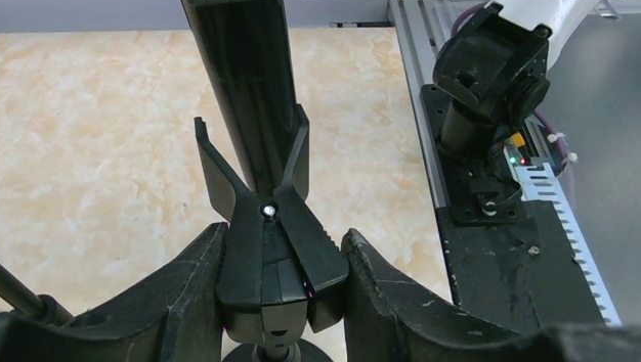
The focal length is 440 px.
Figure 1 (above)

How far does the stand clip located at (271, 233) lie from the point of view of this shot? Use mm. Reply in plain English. In this image, the depth of the stand clip located at (271, 233) is roughly 133 mm.
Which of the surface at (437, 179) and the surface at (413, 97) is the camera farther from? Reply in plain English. Of the two, the surface at (437, 179) and the surface at (413, 97), the farther is the surface at (413, 97).
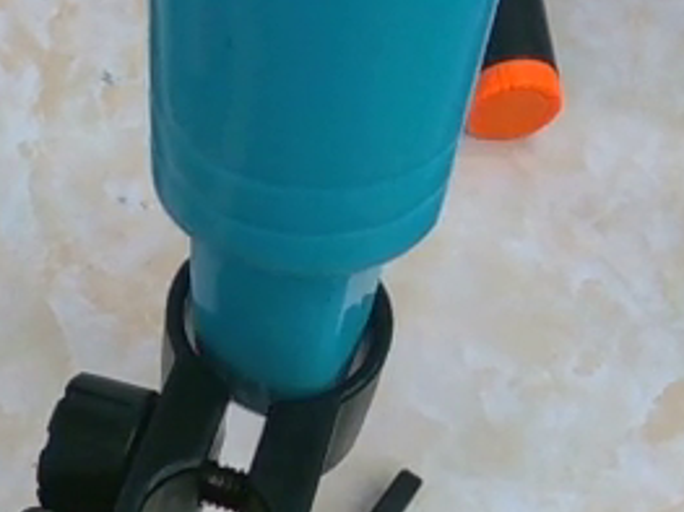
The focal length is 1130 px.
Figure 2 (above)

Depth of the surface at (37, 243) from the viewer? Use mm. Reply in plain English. The camera sees the surface at (37, 243) at a depth of 356 mm.
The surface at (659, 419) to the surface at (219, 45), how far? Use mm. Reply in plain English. As the crow flies, the surface at (659, 419) to the surface at (219, 45) is 292 mm.
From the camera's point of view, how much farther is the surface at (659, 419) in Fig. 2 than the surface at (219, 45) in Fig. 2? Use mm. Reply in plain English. The difference in camera distance, the surface at (659, 419) in Fig. 2 minus the surface at (219, 45) in Fig. 2, is 262 mm.
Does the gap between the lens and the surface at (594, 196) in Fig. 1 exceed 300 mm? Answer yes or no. yes
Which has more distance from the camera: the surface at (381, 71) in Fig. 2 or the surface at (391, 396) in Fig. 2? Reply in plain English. Of the surface at (391, 396) in Fig. 2 and the surface at (381, 71) in Fig. 2, the camera is farther from the surface at (391, 396) in Fig. 2.
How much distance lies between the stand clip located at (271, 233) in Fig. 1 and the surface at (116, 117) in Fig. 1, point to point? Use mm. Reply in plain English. The 3D distance between the stand clip located at (271, 233) in Fig. 1 and the surface at (116, 117) in Fig. 1 comes to 460 mm.
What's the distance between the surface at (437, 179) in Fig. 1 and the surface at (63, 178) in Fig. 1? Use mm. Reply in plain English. The distance of the surface at (437, 179) in Fig. 1 from the surface at (63, 178) in Fig. 1 is about 401 mm.
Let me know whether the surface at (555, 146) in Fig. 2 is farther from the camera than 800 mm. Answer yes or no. no
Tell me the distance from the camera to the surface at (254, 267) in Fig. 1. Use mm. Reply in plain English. The surface at (254, 267) in Fig. 1 sits 121 mm from the camera.
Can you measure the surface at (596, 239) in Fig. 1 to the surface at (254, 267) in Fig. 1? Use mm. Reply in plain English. The distance of the surface at (596, 239) in Fig. 1 from the surface at (254, 267) in Fig. 1 is about 414 mm.
